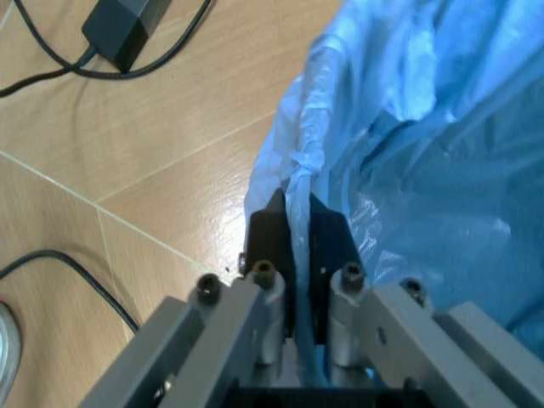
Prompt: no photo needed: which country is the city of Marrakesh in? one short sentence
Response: Marrakesh is in Morocco.

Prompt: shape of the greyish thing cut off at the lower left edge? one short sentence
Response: The visible part has a rounded, curved edge.

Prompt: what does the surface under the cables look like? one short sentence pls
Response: It's a shiny tan, wood-look surface with pale seam lines.

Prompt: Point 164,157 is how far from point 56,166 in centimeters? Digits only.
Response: 13.2

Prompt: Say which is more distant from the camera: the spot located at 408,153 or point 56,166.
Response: point 56,166

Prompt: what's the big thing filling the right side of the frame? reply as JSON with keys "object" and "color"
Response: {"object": "plastic bag", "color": "blue"}

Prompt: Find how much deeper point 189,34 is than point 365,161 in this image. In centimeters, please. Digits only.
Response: 11.7

